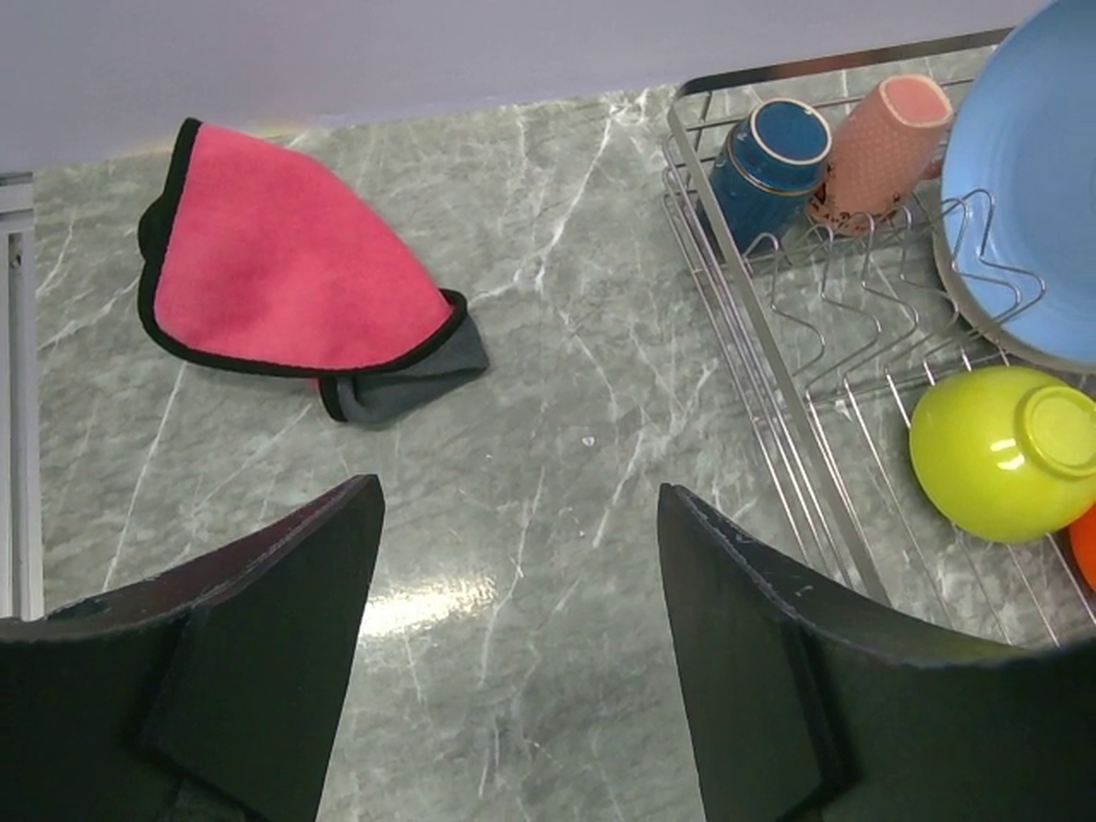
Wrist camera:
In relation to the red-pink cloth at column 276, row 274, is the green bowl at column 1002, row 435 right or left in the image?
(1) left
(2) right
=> (2) right
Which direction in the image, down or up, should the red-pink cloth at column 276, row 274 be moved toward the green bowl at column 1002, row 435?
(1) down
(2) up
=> (1) down
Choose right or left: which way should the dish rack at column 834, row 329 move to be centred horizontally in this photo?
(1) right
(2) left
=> (2) left
